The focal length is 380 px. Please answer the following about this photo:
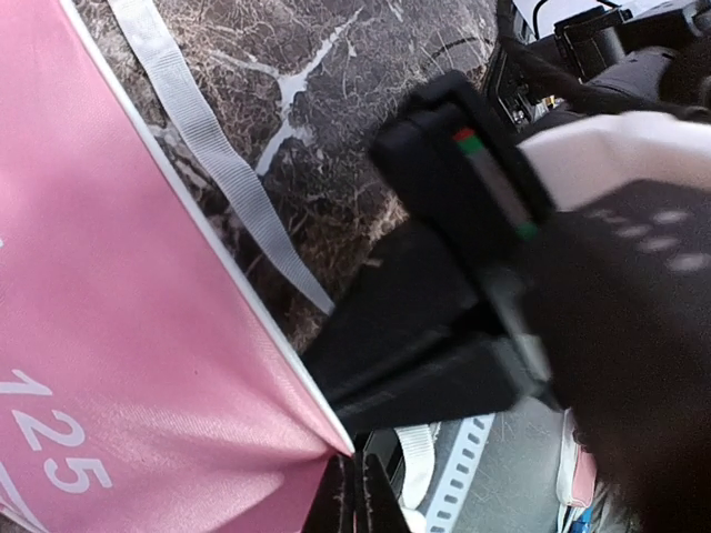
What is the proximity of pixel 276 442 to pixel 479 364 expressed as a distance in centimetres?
5.4

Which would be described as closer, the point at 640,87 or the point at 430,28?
the point at 640,87

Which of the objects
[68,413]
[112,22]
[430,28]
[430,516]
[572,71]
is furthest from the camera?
[572,71]

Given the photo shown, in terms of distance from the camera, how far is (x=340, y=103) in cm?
18.8

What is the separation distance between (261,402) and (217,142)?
10.5cm

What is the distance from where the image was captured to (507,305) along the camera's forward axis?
78 mm

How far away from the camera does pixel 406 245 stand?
0.263 ft

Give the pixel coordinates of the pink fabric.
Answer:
(133, 366)

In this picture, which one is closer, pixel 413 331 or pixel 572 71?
pixel 413 331

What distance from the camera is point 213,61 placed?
0.144m

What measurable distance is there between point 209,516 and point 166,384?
43 millimetres

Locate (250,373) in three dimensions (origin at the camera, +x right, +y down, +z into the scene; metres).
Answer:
(-0.023, 0.026, 0.089)

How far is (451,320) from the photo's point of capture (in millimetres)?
81

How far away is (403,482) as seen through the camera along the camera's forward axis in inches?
7.20

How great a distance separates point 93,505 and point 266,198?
131 millimetres

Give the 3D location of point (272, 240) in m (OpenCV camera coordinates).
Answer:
(-0.030, -0.011, 0.155)

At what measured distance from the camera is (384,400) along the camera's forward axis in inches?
3.54

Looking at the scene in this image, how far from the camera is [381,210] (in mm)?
198
